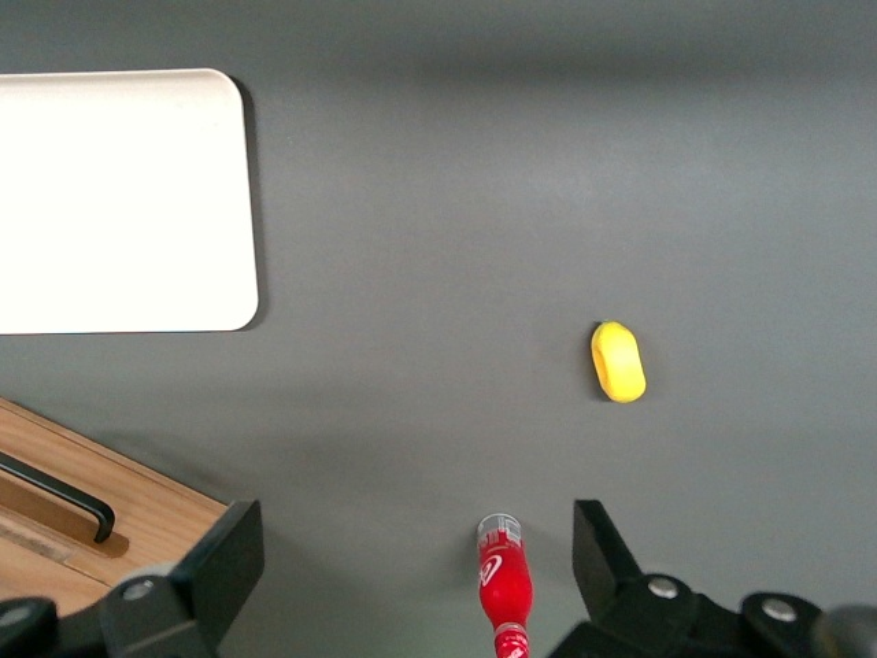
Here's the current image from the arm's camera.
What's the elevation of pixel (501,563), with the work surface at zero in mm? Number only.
98
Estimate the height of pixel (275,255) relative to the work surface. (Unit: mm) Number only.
0
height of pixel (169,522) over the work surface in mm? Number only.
63
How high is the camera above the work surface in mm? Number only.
571
